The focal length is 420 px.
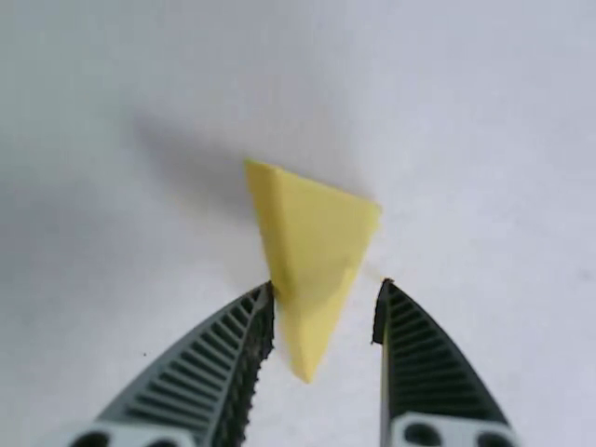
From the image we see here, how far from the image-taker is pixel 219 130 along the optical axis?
14.0 cm

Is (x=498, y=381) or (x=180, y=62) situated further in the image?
(x=498, y=381)

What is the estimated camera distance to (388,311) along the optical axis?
0.374 feet

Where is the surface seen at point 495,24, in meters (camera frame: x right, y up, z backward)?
(0.067, 0.067, -0.143)

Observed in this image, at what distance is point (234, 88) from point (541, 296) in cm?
13.9

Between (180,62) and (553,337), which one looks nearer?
(180,62)

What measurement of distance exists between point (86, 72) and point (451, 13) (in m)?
0.120

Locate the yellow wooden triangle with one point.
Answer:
[312,242]

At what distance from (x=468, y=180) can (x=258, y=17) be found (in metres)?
0.091

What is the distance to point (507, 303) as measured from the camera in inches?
6.40

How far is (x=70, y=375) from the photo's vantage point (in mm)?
149

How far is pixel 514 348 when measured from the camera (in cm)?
16.6

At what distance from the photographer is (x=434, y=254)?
0.510 ft

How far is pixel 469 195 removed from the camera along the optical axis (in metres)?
0.153

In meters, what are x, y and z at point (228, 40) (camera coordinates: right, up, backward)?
(-0.022, 0.058, -0.135)

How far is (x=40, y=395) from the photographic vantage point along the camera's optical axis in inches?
5.88
